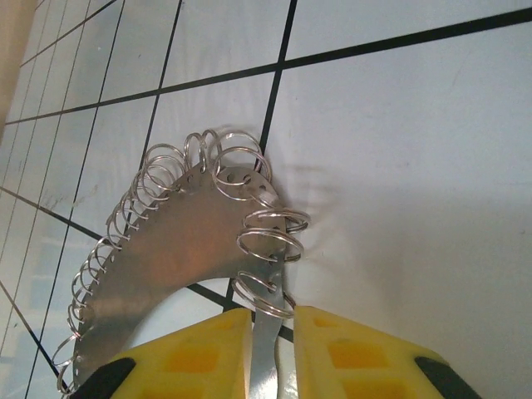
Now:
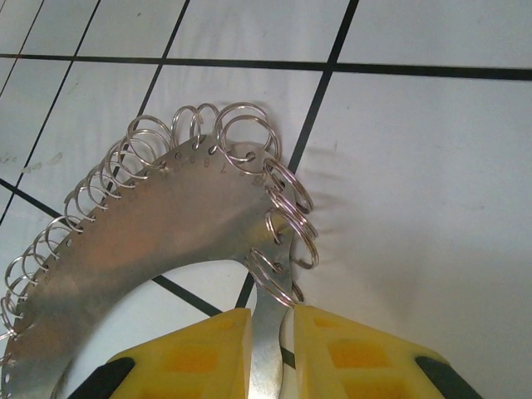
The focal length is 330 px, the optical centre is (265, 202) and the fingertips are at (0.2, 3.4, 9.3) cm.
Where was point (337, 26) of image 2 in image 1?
[283, 26]
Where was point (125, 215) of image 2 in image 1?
[152, 234]
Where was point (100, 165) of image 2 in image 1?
[129, 191]
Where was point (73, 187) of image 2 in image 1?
[111, 211]
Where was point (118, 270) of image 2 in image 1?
[150, 283]
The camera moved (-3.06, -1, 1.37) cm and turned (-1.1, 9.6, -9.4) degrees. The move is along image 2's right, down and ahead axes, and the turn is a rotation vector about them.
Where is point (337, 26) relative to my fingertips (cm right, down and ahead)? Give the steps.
In image 1: (283, 26)
Lens distortion: small
With the camera's turn undone = (283, 26) rotated by (1.1, -9.6, 9.4) degrees = (257, 19)
Parallax in x = 257 - 337 = -80 px
Pixels from centre = 257 - 265 = -8 px
Depth = (focal length * move right - pixels from centre * move ahead) / parallax = (330 * (-3.06) - (-8) * 1.37) / (-80) = (-1009.8 - (-10.96)) / (-80) = -998.84 / (-80) = 12.5 cm
Right of the camera ≈ 2.8 cm
Down from the camera ≈ -6.8 cm
From the fingertips = (right, down, depth) - fingertips = (2.8, -6.8, 12.5) - (0.2, 3.4, 9.3) = (2.6, -10.2, 3.2) cm
Between the fingers? no
